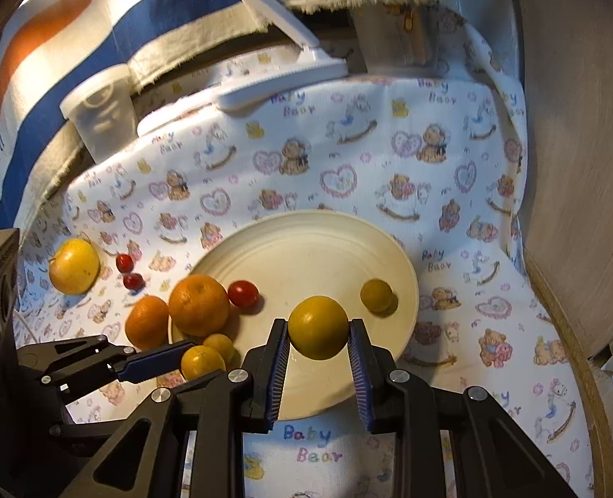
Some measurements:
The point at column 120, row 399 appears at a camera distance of 16.1 cm.
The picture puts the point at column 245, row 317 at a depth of 20.5 cm.
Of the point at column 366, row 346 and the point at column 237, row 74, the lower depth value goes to the point at column 366, row 346.
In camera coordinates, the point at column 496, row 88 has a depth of 16.4 cm.
